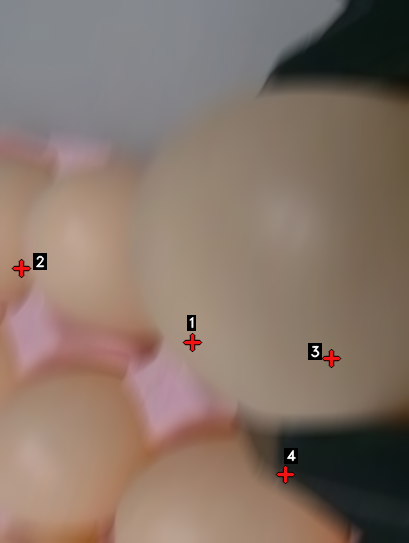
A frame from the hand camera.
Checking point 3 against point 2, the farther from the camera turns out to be point 2.
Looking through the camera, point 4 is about seven centimetres away.
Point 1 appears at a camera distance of seven centimetres.
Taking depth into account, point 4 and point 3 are two centimetres apart.
